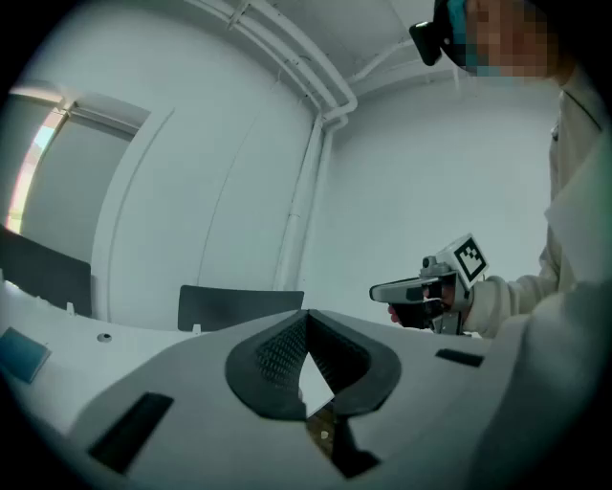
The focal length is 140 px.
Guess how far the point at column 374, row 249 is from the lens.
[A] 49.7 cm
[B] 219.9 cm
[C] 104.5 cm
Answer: [C] 104.5 cm
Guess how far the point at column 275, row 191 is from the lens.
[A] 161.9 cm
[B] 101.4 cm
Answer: [B] 101.4 cm
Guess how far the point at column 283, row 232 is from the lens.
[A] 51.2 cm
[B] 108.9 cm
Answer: [B] 108.9 cm
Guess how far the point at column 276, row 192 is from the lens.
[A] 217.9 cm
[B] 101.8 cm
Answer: [B] 101.8 cm
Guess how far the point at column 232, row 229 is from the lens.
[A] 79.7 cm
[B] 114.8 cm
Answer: [A] 79.7 cm
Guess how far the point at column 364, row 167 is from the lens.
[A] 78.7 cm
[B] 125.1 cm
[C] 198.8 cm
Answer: [B] 125.1 cm
